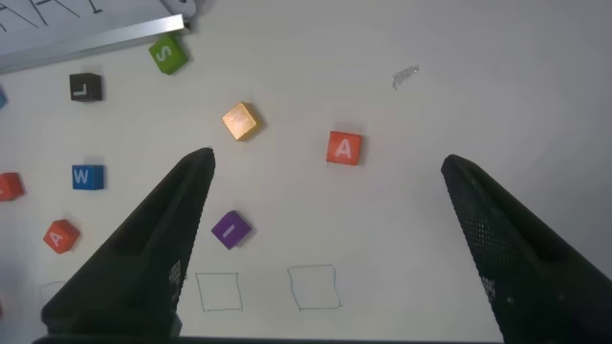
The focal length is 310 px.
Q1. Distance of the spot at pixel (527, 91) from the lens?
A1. 0.280 m.

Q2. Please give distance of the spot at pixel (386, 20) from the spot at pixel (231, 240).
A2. 0.271 m.

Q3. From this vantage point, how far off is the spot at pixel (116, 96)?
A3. 0.364 m.

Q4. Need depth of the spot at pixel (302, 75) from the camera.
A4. 0.319 m.

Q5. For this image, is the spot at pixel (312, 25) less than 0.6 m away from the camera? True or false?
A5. True.

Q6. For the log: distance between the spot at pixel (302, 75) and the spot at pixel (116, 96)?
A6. 0.225 m.

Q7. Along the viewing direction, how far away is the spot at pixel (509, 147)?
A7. 0.286 m.

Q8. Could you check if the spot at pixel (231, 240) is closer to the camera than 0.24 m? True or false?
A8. False.

